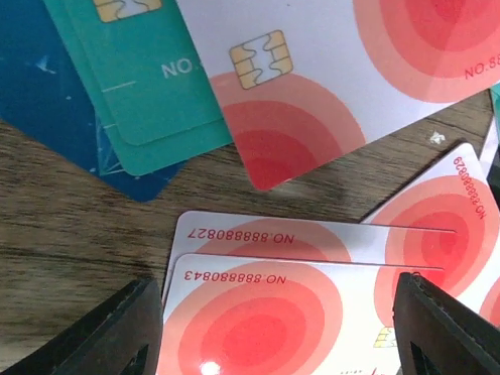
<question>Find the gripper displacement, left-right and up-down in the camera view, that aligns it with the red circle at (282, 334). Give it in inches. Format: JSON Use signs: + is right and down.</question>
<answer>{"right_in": 0.0, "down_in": 0.8}</answer>
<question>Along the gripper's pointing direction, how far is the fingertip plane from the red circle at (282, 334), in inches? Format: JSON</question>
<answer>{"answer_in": 0.3}</answer>
